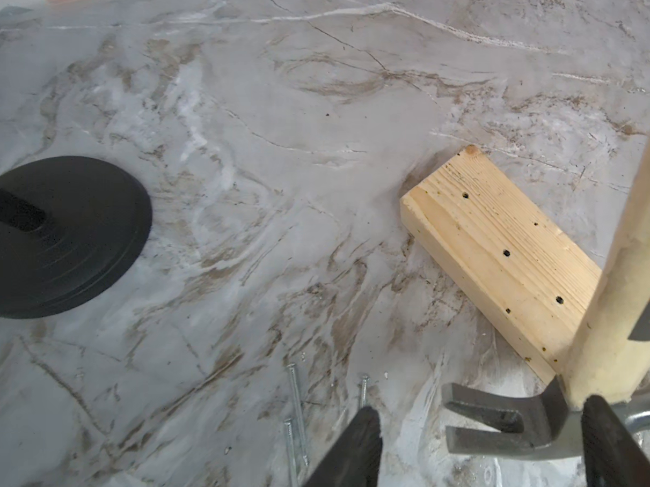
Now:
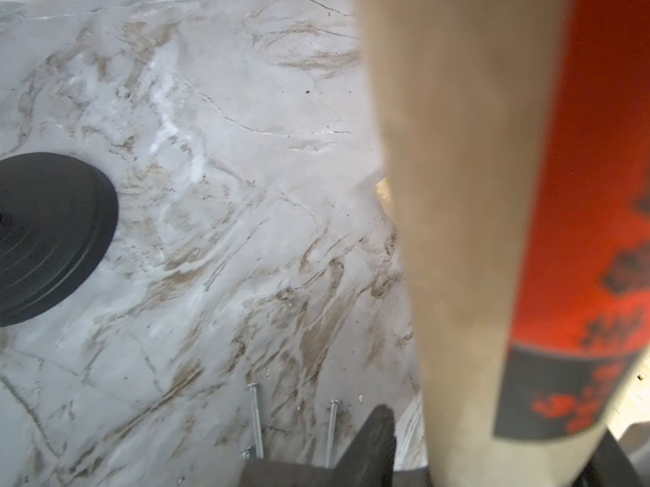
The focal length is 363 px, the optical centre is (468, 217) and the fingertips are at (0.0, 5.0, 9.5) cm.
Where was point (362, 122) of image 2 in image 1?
[377, 143]
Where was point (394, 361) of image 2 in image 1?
[414, 344]
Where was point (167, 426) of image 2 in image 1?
[212, 404]
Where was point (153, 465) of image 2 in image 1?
[200, 438]
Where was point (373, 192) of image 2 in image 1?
[395, 203]
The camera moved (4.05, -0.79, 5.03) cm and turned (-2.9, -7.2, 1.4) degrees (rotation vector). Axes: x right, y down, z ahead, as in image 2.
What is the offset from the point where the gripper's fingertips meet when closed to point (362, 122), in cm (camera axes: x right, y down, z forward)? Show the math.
Match in image 1: (377, 143)
Lens distortion: small
Without the rotation = (377, 143) rotated by (2.9, 7.2, -1.4) degrees = (422, 127)
Shift in x = 422 - 362 = 60 px
Pixels from centre = 422 - 468 = -46 px
Depth = (focal length * move right - pixels from centre * move ahead) / shift = (363 * 4.05 - (-46) * 5.03) / 60 = (1470.15 - (-231.38)) / 60 = 1701.53 / 60 = 28.4 cm
Right of the camera ~ -8.3 cm
Down from the camera ~ -7.0 cm
Offset = (right, down, depth) - fingertips = (-8.3, -7.0, 28.4) - (0.0, 5.0, 9.5) = (-8.3, -12.0, 18.9) cm
Between the fingers? no
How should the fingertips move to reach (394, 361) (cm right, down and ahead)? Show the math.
Match in image 1: (414, 344)
Lens distortion: small
Without the rotation = (414, 344) rotated by (2.9, 7.2, -1.4) degrees = (463, 323)
Shift in x = 463 - 394 = 69 px
Pixels from centre = 463 - 468 = -5 px
Depth = (focal length * move right - pixels from centre * move ahead) / shift = (363 * 4.05 - (-5) * 5.03) / 69 = (1470.15 - (-25.15)) / 69 = 1495.3 / 69 = 21.7 cm
Right of the camera ~ -4.4 cm
Down from the camera ~ 8.1 cm
Offset = (right, down, depth) - fingertips = (-4.4, 8.1, 21.7) - (0.0, 5.0, 9.5) = (-4.4, 3.1, 12.2) cm
Between the fingers? no
